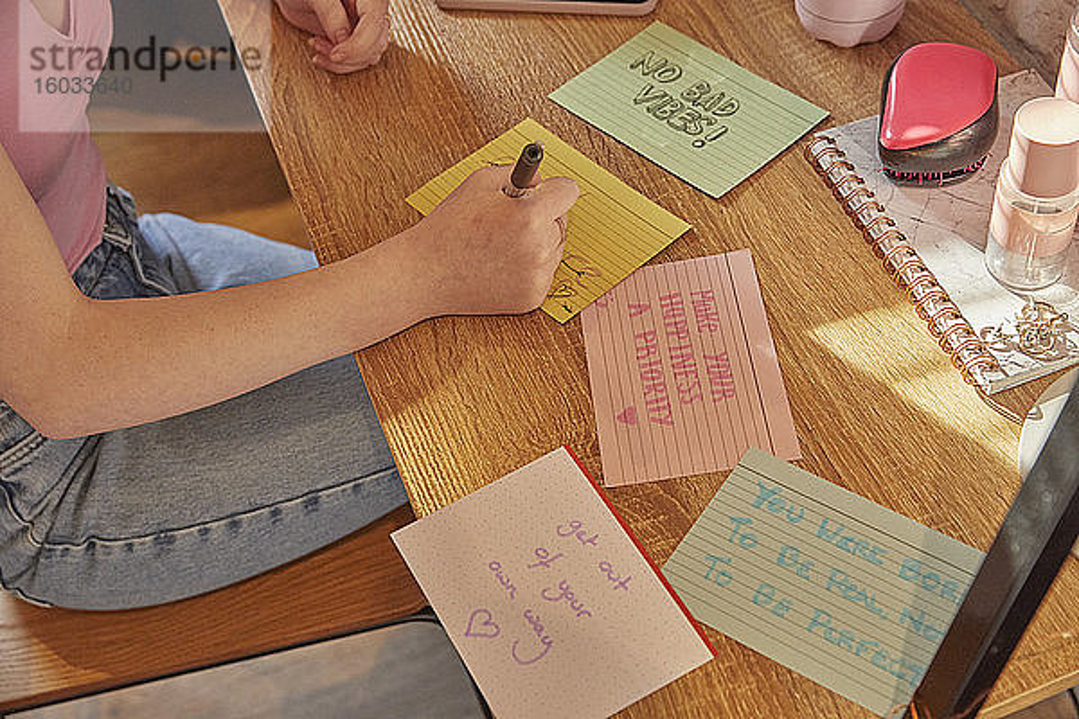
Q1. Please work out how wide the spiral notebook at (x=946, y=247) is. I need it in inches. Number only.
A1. 6.1

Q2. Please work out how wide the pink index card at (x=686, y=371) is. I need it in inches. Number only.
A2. 4.6

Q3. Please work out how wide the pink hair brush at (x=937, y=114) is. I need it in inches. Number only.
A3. 3.0

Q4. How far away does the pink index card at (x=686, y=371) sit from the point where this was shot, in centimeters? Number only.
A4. 97.9

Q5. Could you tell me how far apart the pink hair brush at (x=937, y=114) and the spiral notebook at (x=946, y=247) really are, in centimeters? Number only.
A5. 8.5

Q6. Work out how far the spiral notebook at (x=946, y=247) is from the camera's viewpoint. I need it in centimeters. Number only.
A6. 101.6

